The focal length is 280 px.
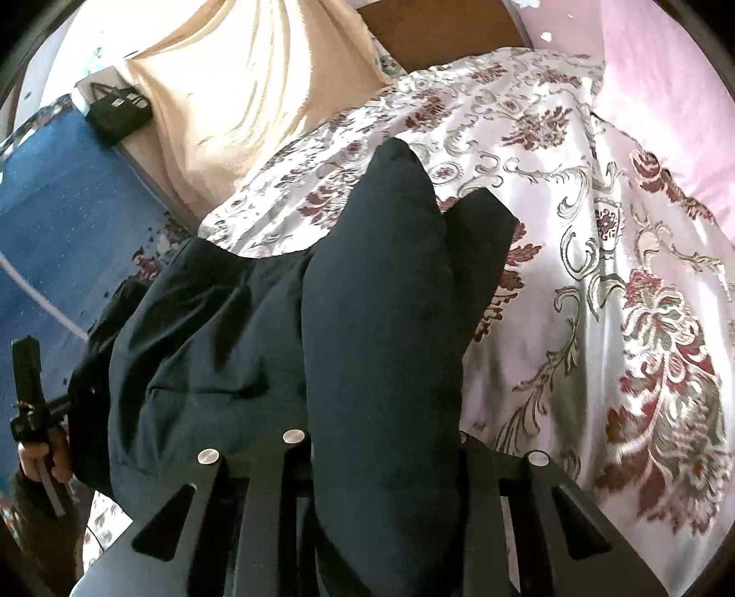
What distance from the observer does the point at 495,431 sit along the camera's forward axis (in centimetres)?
17.5

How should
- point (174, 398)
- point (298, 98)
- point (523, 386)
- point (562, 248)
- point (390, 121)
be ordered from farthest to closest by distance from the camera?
point (298, 98)
point (390, 121)
point (562, 248)
point (523, 386)
point (174, 398)

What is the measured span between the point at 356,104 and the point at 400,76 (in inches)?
11.45

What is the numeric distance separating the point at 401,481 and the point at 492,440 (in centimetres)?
14.5

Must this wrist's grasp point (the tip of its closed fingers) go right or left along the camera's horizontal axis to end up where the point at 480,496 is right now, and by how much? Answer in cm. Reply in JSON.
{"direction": "right", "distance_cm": 2.7}

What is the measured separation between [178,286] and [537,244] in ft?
1.099

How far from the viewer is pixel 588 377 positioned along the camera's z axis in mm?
144

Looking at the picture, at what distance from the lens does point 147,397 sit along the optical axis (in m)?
0.148

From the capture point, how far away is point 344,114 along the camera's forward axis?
93.7 centimetres

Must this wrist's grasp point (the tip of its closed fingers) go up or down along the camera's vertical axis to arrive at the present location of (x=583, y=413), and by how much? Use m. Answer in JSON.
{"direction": "down", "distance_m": 0.032}

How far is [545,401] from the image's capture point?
16.5cm

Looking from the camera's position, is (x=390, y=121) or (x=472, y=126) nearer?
(x=472, y=126)

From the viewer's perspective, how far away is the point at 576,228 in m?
0.197

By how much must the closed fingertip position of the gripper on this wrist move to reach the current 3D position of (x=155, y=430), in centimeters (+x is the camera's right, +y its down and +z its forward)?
(-13.8, 4.0, 0.2)

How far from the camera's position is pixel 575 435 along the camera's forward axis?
13.5 centimetres

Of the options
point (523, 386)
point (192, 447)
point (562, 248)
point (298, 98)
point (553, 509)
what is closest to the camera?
point (553, 509)

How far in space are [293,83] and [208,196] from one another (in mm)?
640

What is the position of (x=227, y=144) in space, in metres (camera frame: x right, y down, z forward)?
(-0.593, -0.700, 0.928)

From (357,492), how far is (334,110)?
4.100 ft

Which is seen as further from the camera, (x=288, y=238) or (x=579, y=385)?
(x=288, y=238)

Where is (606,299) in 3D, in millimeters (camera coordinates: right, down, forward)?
(173, -9, 151)

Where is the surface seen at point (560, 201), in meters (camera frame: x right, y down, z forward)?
(0.203, -0.116, 0.232)

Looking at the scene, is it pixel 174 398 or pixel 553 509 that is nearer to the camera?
pixel 553 509

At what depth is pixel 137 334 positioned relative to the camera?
0.582 ft

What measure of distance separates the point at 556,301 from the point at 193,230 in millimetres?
1514

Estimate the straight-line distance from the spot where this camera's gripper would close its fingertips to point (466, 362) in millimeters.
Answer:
118

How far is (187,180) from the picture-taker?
3.411 ft
